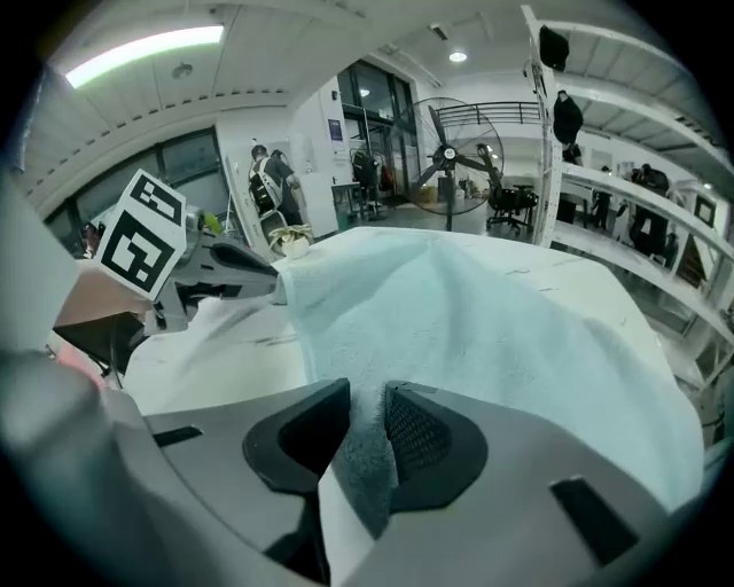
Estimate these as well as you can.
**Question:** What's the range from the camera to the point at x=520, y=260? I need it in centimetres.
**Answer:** approximately 23.8 cm

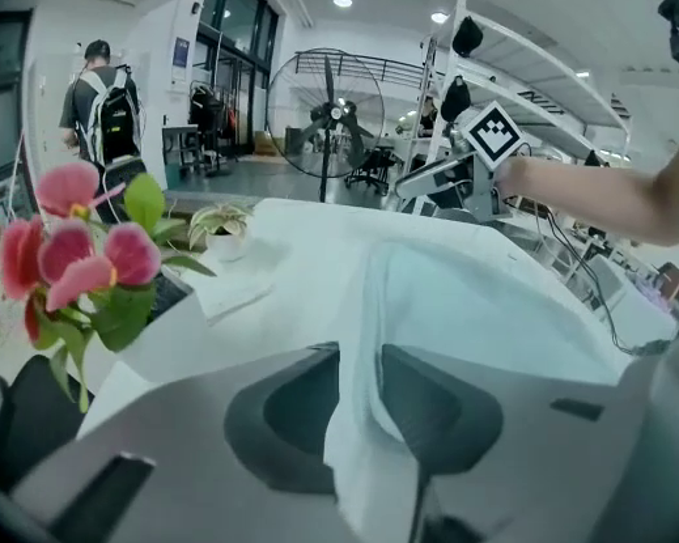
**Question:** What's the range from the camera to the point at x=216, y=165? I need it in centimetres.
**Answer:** approximately 274.6 cm

